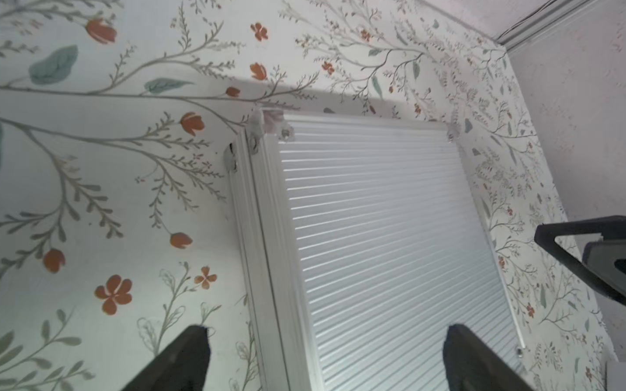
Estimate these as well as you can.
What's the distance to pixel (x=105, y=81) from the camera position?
About 0.180 meters
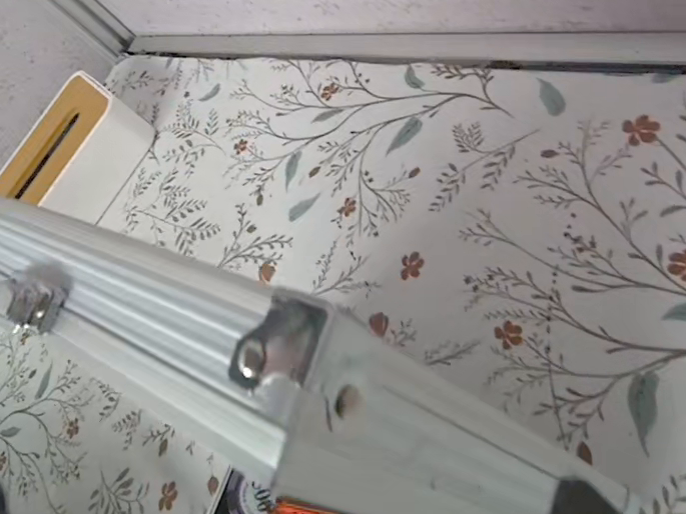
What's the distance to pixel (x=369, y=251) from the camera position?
About 0.451 meters
